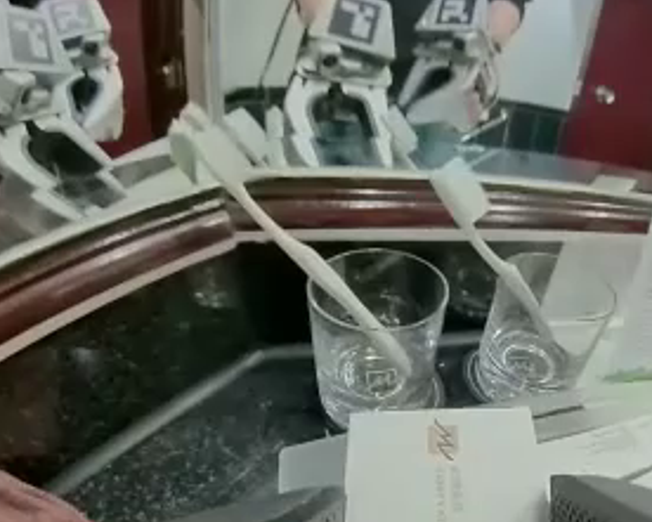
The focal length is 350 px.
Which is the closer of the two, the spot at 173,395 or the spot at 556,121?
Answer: spot at 173,395
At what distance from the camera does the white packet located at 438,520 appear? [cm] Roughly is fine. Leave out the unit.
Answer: 9
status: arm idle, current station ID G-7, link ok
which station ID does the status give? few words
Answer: station G-7
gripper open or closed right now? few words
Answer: open, jaws apart
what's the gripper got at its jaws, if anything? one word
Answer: box
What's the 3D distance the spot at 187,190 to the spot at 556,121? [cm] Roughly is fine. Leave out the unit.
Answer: 268
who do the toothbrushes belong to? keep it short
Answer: can't tell from the photo
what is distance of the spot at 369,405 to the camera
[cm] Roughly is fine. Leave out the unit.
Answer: 19
